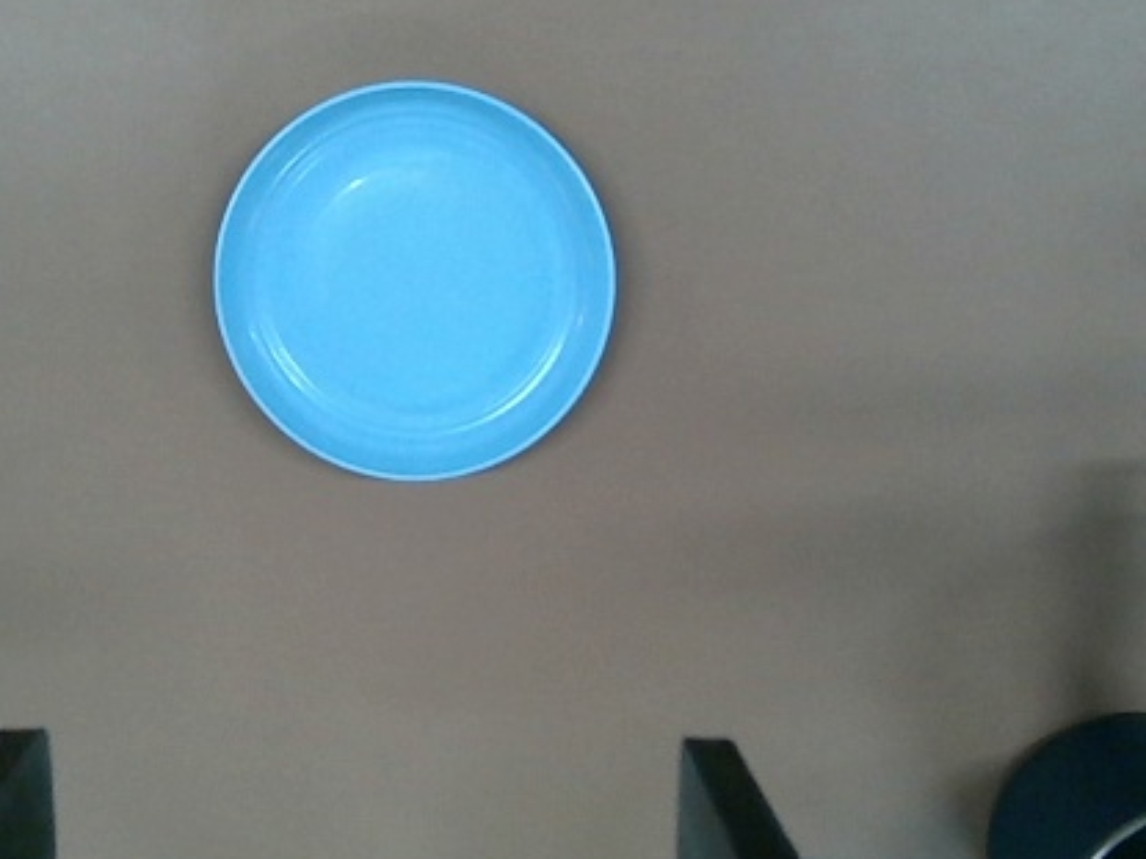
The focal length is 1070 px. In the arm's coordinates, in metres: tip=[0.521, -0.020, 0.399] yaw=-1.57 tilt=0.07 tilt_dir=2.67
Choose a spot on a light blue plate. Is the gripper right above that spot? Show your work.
Light blue plate: at (418, 272)
Where the gripper would land: (442, 352)
Gap right in the image ≈ -0.011 m
Gap up in the image ≈ 0.041 m
Image right, in the arm's axes = (cos(yaw), sin(yaw)) = (cos(-1.57), sin(-1.57)) = (0.001, -1.000)
Image up, in the arm's axes = (-sin(yaw), cos(yaw)) = (1.000, 0.001)
Move = gap right × image right + gap up × image up = -0.011 × (0.001, -1.000) + 0.041 × (1.000, 0.001) = (0.041, 0.011) m
New position = tip + move = (0.521, -0.020) + (0.041, 0.011) = (0.562, -0.009) m
Distance to move = √(0.041² + 0.011²) = 0.042 m
Lined up (within 0.02 m)? 0.042 ≥ 0.02, so no
